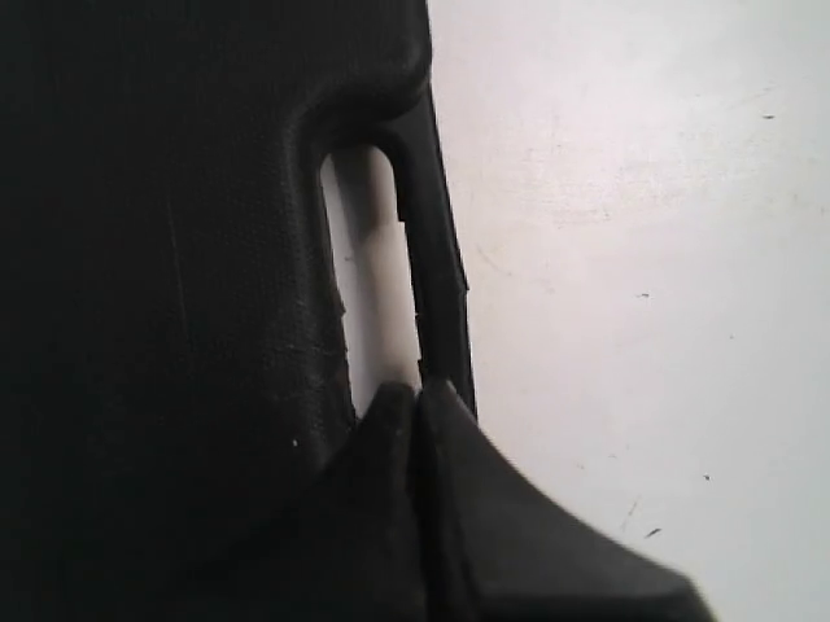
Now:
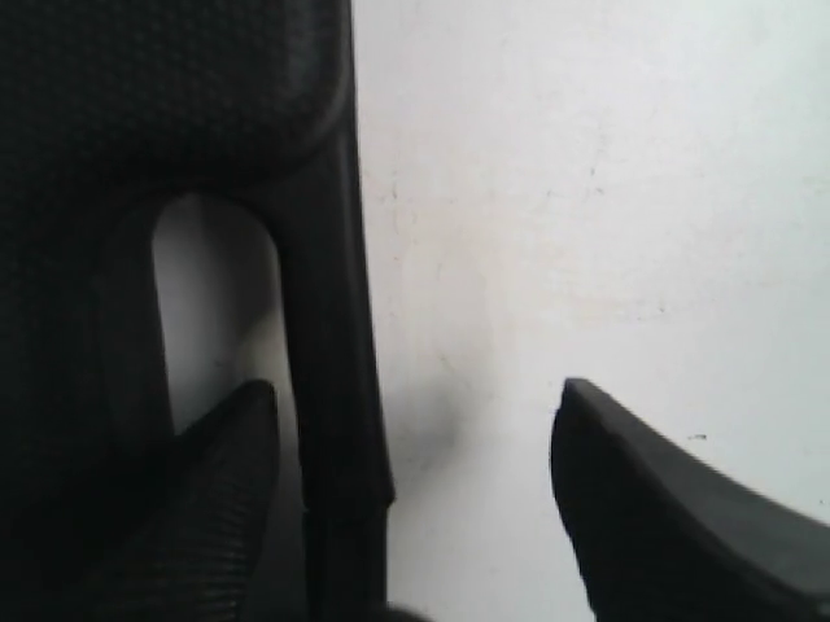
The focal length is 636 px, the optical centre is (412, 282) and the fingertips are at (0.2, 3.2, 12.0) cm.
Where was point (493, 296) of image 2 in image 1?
[505, 211]
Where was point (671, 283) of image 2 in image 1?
[609, 198]
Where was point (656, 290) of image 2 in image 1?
[601, 203]
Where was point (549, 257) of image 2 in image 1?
[534, 186]
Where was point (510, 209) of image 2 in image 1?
[508, 159]
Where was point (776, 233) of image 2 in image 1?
[667, 166]
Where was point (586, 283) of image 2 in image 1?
[559, 201]
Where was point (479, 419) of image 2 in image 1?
[505, 289]
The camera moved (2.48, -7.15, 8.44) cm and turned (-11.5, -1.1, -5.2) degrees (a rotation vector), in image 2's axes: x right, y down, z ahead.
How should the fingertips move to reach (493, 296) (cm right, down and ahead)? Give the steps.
Same point in image 1: (505, 211)
Lens distortion: small
Corrected for the turn = (505, 211) rotated by (11.5, 1.1, 5.2) degrees = (534, 87)
Disparity in y = 87 - 296 = -209 px
Pixels from centre = 87 - 282 = -195 px
Depth = (focal length * move down - pixels from centre * move ahead) / disparity = (636 * (-7.15) - (-195) * 8.44) / (-209) = (-4547.4 - (-1645.8)) / (-209) = -2901.6 / (-209) = 13.9 cm
Right of the camera = (x - centre x) * depth / focal length = (493 - 412) * 13.9 / 636 = 1.8 cm
Down from the camera = (y - centre y) * depth / focal length = (296 - 282) * 13.9 / 636 = 0.3 cm
From the fingertips = (right, down, depth) - fingertips = (1.8, 0.3, 13.9) - (0.2, 3.2, 12.0) = (1.6, -2.9, 1.9) cm
Would closing now pinch that exact spot? no
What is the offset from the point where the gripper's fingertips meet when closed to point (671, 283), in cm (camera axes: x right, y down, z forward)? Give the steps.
Same point in image 1: (609, 198)
Lens distortion: small
Corrected for the turn = (609, 198) rotated by (11.5, 1.1, 5.2) degrees = (645, 82)
Disparity in y = 82 - 283 = -201 px
Pixels from centre = 82 - 282 = -200 px
Depth = (focal length * move down - pixels from centre * move ahead) / disparity = (636 * (-7.15) - (-200) * 8.44) / (-201) = (-4547.4 - (-1688)) / (-201) = -2859.4 / (-201) = 14.2 cm
Right of the camera = (x - centre x) * depth / focal length = (671 - 412) * 14.2 / 636 = 5.8 cm
Down from the camera = (y - centre y) * depth / focal length = (283 - 282) * 14.2 / 636 = 0.0 cm
From the fingertips = (right, down, depth) - fingertips = (5.8, 0.0, 14.2) - (0.2, 3.2, 12.0) = (5.6, -3.2, 2.2) cm
Would closing now pinch that exact spot? no
